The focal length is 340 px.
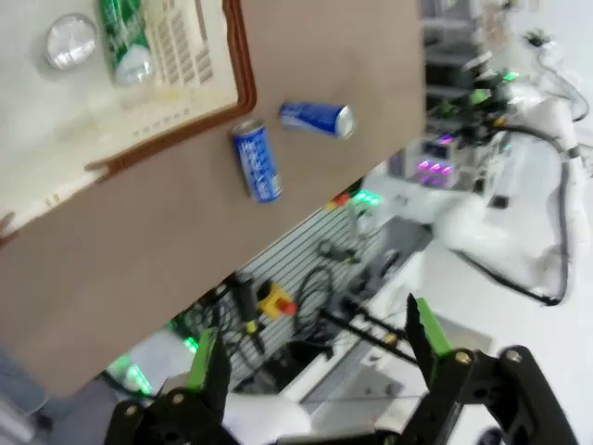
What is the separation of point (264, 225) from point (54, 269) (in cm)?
38.4

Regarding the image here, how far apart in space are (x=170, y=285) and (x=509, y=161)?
275.0 centimetres

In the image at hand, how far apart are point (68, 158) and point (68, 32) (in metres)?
0.118

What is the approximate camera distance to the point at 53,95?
0.299m

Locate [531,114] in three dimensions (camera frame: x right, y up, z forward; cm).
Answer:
(60.8, 29.6, 68.4)

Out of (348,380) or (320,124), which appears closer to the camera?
(320,124)

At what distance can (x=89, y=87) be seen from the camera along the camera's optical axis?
1.083 feet

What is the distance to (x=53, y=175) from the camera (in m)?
0.225

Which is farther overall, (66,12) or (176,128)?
(66,12)

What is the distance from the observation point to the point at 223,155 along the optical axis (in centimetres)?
52.0

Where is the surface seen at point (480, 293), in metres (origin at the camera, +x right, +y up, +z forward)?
(1.970, -0.691, 3.189)

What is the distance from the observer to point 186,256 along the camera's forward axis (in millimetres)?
531

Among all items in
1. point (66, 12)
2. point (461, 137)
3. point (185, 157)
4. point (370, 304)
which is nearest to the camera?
point (66, 12)

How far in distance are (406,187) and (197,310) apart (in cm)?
69.3

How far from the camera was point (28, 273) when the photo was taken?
342 mm

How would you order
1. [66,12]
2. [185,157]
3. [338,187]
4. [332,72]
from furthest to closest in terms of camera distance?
[338,187], [332,72], [185,157], [66,12]

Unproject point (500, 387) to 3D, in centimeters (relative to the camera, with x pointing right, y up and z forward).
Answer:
(7.3, -5.6, 9.5)

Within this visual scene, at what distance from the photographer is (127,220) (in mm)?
434

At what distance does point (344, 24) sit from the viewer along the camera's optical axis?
2.006 feet

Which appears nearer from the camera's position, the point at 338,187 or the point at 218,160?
the point at 218,160

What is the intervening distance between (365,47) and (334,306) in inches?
34.64

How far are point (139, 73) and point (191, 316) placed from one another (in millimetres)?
524

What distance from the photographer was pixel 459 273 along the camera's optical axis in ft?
11.419
